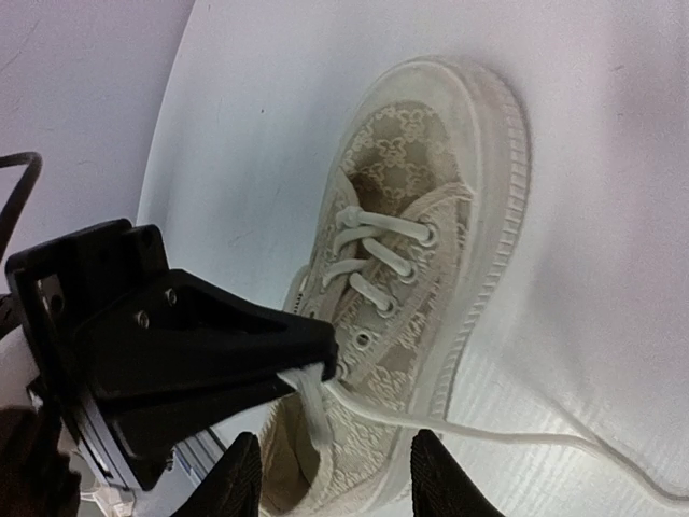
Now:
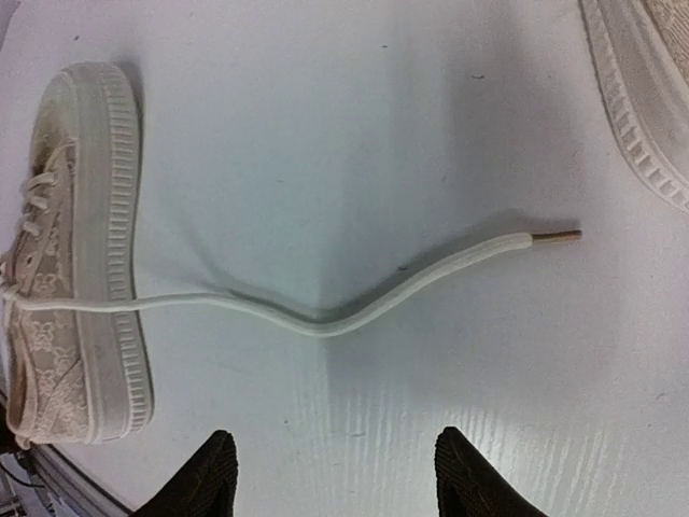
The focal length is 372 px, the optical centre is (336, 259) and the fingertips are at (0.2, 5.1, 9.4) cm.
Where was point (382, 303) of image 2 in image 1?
out of view
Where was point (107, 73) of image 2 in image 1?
[507, 106]
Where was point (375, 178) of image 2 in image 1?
out of view
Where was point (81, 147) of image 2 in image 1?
[481, 209]
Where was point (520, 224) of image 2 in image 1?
out of view
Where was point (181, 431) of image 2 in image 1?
out of view
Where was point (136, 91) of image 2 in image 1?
[527, 146]
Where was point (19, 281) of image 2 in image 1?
[342, 365]
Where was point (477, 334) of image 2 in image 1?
out of view
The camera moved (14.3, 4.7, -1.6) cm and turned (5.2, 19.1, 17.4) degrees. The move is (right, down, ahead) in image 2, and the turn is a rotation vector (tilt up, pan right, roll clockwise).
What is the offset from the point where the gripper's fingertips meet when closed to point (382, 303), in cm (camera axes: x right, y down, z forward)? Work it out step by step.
Same point in image 1: out of view, so can't triangulate
Estimated depth ≈ 14.0 cm
Right of the camera = (x - centre x) * depth / focal length = (382 - 336) * 14.0 / 372 = 1.7 cm
Down from the camera = (y - centre y) * depth / focal length = (303 - 259) * 14.0 / 372 = 1.7 cm
Offset = (right, down, depth) - fingertips = (1.7, 1.7, 14.0) - (0.2, 5.1, 9.4) = (1.5, -3.4, 4.6) cm
Between the fingers? no
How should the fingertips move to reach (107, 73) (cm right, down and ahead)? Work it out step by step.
Same point in image 1: (507, 106)
Lens distortion: too large to triangulate
Estimated depth ≈ 18.0 cm
Right of the camera ≈ -14.2 cm
Down from the camera ≈ -11.5 cm
Offset = (right, down, depth) - fingertips = (-14.2, -11.5, 18.0) - (0.2, 5.1, 9.4) = (-14.4, -16.6, 8.6) cm
Between the fingers? no
